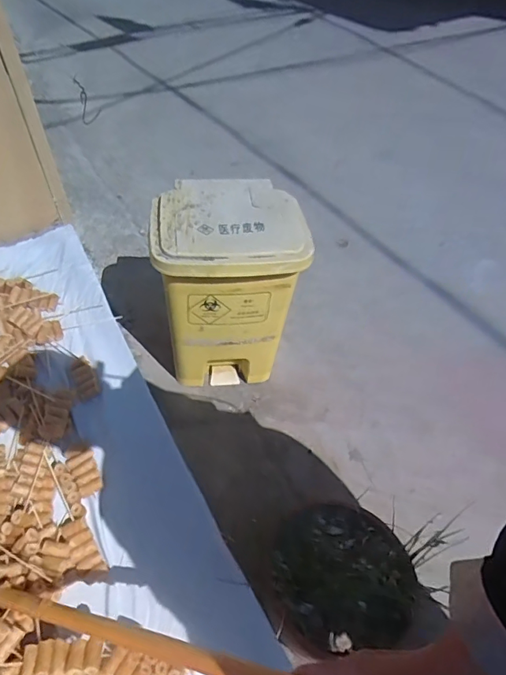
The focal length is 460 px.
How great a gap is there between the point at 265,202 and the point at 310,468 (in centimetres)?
66.5

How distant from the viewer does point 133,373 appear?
0.90 meters

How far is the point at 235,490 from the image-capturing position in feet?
3.61

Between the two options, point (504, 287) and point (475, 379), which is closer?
point (475, 379)

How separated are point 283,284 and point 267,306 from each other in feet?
0.26

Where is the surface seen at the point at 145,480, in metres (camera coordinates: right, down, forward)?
(-0.188, 0.248, 0.800)

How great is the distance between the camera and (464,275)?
181.2cm

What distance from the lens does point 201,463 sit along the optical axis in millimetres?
1122

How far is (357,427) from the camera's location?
4.221 feet

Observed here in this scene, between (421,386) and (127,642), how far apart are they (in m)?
1.12

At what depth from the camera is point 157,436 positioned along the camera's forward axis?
84.4 centimetres

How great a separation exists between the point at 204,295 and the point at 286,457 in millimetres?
472

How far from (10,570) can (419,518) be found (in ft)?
2.91

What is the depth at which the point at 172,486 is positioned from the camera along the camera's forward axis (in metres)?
0.80

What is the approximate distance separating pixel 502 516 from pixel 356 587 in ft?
1.44

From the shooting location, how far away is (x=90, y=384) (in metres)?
0.87

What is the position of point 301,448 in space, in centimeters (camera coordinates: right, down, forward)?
(12.3, 28.7, 121.7)

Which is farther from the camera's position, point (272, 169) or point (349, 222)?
point (272, 169)

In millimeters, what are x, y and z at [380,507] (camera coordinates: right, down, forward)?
(305, 408, 1144)

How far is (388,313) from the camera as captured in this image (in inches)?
63.06

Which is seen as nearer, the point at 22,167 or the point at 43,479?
the point at 43,479

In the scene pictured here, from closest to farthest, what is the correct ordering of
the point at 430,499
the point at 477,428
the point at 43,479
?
the point at 43,479, the point at 430,499, the point at 477,428

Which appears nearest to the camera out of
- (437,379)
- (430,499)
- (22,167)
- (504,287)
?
(22,167)
